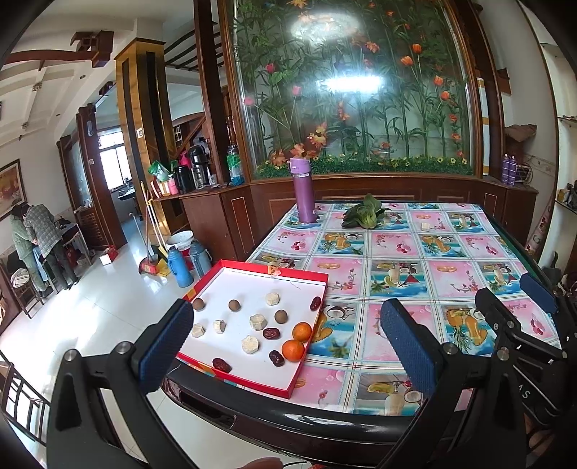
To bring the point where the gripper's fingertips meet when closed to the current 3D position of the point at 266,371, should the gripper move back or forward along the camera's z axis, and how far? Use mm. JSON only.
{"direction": "forward", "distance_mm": 149}

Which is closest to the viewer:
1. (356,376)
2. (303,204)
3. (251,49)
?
(356,376)

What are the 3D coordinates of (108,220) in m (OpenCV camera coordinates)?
(-2.849, -0.281, 2.715)

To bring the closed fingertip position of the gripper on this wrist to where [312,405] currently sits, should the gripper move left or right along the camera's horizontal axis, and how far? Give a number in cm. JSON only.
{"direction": "right", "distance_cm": 3.4}

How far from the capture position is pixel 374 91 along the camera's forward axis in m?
1.18

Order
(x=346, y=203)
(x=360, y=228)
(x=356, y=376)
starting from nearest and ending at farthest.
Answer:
(x=356, y=376), (x=360, y=228), (x=346, y=203)

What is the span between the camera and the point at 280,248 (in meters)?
0.62

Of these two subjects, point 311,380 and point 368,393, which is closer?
point 368,393

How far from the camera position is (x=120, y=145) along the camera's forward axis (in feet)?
13.10

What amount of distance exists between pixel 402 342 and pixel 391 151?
5.196 feet

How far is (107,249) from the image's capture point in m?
2.57

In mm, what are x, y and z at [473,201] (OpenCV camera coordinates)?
(1388, -271, 1189)

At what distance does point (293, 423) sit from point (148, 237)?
246.5 cm

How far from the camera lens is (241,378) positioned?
0.813 ft

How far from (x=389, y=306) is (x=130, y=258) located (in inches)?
127.83

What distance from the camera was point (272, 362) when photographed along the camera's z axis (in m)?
0.29

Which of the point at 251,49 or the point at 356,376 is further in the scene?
the point at 251,49

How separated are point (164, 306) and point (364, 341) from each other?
172.6 centimetres

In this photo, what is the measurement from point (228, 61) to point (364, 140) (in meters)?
1.19

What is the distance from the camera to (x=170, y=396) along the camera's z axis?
0.25m

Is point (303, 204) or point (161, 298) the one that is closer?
point (303, 204)

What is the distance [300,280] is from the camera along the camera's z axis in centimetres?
46.4

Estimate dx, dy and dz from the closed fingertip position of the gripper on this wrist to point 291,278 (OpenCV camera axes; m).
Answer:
(0.011, 0.052, 0.340)

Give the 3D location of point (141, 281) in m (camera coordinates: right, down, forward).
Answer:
(-1.501, 0.459, 1.924)

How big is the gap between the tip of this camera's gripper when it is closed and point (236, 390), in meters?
0.23

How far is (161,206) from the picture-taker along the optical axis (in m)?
1.93

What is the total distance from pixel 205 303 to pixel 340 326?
0.27 metres
